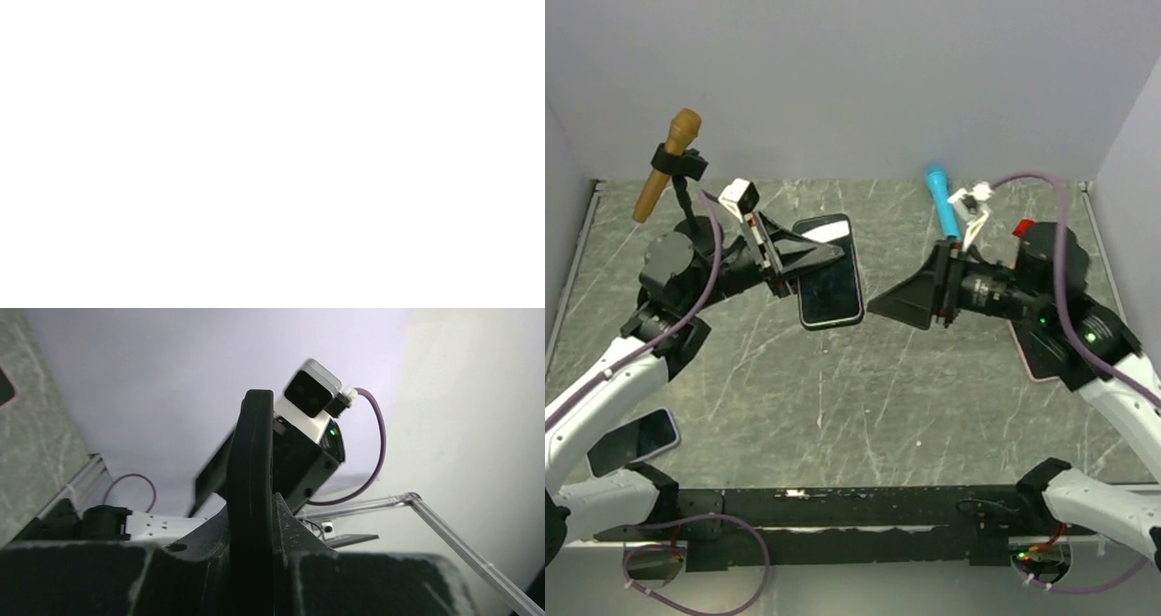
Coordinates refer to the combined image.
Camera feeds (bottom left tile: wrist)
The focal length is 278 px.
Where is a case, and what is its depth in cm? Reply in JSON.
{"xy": [250, 456], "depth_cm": 8.8}
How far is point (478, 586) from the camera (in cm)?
154.5
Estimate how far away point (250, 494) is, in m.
0.083
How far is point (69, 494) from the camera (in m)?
0.587
